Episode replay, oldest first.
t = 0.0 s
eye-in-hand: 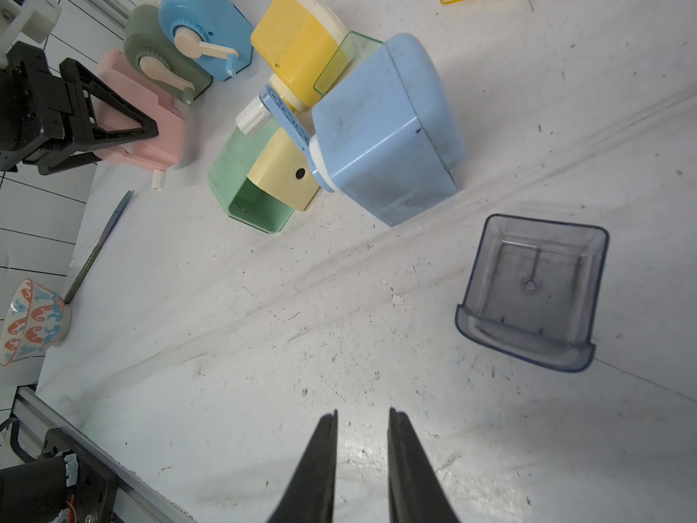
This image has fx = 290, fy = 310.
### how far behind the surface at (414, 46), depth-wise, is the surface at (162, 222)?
25.9 cm.

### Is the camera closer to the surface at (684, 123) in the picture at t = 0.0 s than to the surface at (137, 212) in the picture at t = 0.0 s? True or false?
True.

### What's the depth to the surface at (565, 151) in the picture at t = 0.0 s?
15.7 cm.

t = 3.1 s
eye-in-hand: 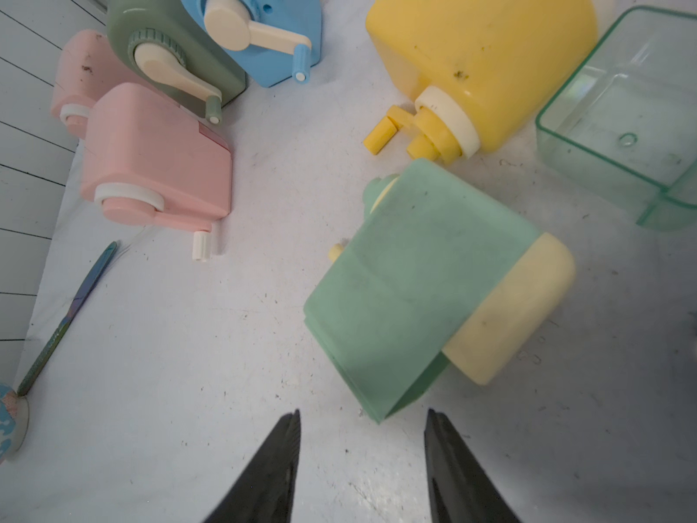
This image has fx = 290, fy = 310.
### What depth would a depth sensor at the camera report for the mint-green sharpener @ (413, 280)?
9.5 cm.

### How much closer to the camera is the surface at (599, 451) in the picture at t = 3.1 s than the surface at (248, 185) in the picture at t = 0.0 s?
13.1 cm.

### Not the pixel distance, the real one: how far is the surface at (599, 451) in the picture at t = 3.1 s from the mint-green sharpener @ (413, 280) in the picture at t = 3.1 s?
9.4 cm.

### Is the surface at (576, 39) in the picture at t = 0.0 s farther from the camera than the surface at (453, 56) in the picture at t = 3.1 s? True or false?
True.

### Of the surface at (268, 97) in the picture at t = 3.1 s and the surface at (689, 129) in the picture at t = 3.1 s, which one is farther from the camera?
The surface at (268, 97) in the picture at t = 3.1 s.

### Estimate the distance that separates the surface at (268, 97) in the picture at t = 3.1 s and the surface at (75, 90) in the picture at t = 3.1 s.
14.8 cm.

